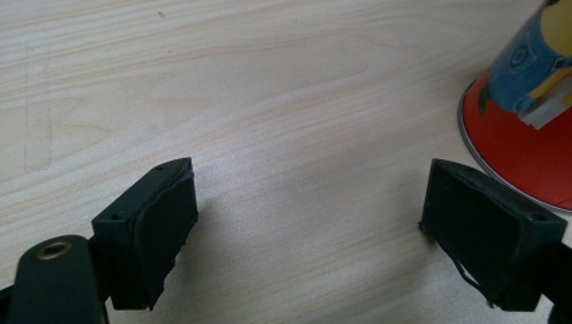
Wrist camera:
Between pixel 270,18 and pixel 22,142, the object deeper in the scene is pixel 270,18.
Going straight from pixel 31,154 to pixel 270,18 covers 126 mm.
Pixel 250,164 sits 116 mm from the camera.
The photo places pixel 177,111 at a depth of 127 mm.
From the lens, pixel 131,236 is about 60 mm away.
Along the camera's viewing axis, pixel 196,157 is 117 mm out.
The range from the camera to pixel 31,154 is 117 mm.
